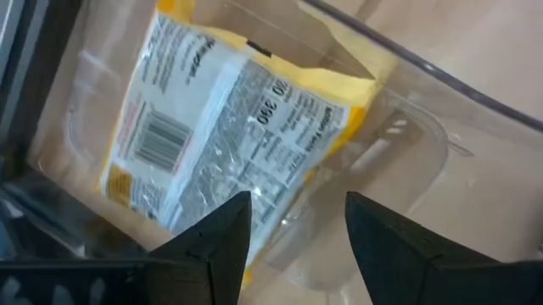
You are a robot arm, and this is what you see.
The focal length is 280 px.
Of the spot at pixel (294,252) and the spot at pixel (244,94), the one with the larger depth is the spot at pixel (294,252).
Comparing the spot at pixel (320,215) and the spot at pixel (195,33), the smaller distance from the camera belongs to the spot at pixel (195,33).
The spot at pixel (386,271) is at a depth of 0.074 meters.
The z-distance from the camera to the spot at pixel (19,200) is 0.205 meters.
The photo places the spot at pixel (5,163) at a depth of 0.198 meters.
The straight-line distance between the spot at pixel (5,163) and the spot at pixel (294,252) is 0.220 meters.
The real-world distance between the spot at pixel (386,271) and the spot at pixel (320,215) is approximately 0.108 meters.
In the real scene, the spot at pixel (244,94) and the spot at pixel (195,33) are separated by 0.036 meters, point to point.
